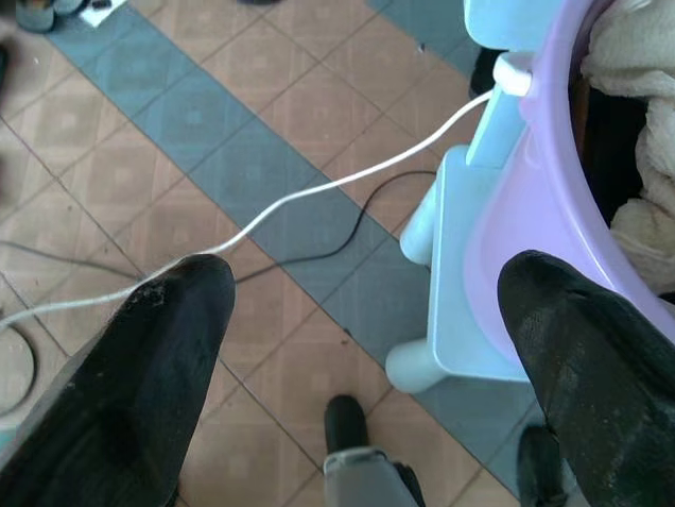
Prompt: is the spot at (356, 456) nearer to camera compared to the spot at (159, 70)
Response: Yes

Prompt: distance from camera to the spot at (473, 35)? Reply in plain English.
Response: It's 35.5 cm away.

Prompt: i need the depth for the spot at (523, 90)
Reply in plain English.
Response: It's 22.4 cm away.

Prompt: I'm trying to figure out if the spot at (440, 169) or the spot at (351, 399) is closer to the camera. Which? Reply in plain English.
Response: The spot at (440, 169) is in front.

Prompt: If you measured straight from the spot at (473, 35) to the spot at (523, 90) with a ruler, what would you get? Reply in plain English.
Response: They're about 16.3 cm apart.

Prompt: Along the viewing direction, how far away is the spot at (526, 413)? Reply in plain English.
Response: The camera is 74.1 cm from the spot at (526, 413).

